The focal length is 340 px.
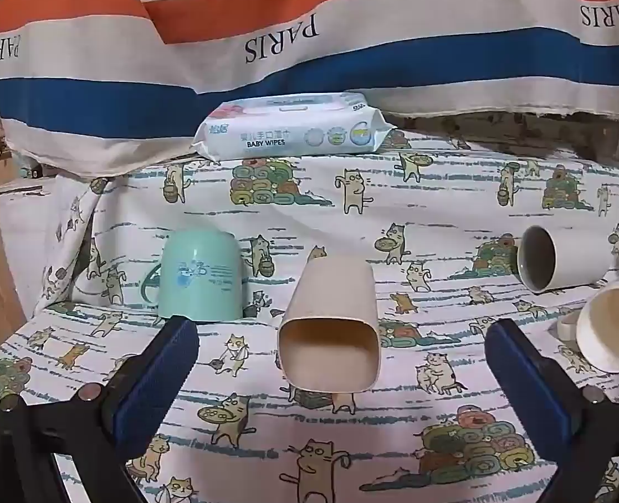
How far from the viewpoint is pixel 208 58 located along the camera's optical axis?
14.84 inches

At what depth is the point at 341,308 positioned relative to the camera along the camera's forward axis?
8.73 inches

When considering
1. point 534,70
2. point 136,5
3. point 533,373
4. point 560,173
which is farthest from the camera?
point 560,173

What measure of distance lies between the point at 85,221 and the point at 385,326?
0.350 meters

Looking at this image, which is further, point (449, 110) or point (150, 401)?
point (449, 110)

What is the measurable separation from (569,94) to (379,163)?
0.902 ft

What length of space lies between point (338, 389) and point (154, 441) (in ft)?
0.461

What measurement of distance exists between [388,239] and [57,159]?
1.385 ft

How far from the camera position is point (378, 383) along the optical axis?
245mm

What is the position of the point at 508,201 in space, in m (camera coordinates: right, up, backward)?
(0.251, 0.060, -0.374)

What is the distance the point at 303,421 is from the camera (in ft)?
0.703

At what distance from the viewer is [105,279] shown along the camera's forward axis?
0.371 metres

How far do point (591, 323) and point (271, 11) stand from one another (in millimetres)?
511

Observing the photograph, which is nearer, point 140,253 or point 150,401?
point 150,401

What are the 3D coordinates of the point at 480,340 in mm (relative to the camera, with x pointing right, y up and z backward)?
(156, -86, -281)

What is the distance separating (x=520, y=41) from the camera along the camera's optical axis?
0.978 ft

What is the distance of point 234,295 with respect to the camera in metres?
0.332

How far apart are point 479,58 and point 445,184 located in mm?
177

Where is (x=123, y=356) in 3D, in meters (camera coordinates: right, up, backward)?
(-0.174, -0.101, -0.275)

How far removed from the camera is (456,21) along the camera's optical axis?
12.76 inches

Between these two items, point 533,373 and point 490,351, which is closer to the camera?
point 533,373

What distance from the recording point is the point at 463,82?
1.200 feet

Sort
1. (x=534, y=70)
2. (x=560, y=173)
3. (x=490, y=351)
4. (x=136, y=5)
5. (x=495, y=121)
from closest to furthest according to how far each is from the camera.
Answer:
(x=490, y=351), (x=136, y=5), (x=534, y=70), (x=560, y=173), (x=495, y=121)
